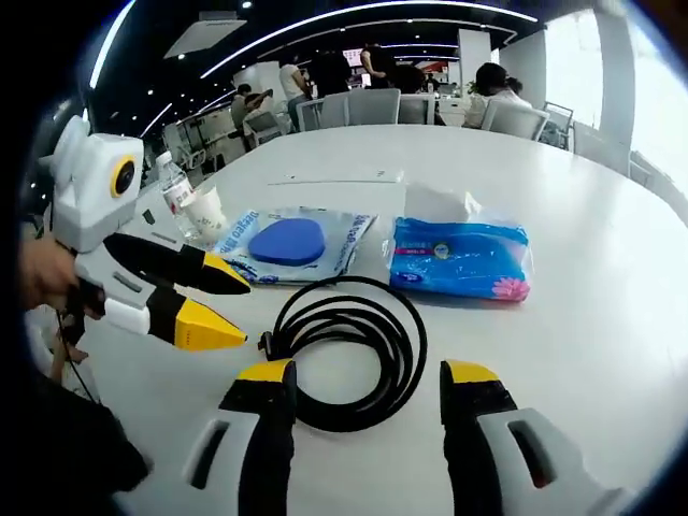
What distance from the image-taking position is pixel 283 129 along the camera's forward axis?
2619mm

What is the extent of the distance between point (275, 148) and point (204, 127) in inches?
194.49

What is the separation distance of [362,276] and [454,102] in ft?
9.821

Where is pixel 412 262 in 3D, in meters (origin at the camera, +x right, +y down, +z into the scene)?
(0.047, 0.000, 0.207)

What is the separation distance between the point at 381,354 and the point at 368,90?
116.0cm

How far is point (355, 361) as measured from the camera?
0.171m

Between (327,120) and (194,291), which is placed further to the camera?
(327,120)

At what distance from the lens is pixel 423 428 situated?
0.410ft

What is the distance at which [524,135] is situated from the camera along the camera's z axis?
978 mm

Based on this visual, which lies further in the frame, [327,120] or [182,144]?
[182,144]

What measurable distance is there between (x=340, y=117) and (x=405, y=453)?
1323mm

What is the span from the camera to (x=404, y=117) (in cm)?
109.4

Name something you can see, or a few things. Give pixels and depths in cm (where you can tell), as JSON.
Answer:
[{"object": "coiled black cable", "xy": [349, 349]}, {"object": "blue tissue pack", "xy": [460, 256], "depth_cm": 19.8}, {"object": "white round tabletop", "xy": [579, 323]}]

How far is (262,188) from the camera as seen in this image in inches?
18.61

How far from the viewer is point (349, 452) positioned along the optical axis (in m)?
0.118

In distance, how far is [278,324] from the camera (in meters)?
0.198

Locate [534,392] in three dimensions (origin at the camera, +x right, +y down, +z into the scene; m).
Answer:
(0.140, 0.105, 0.120)
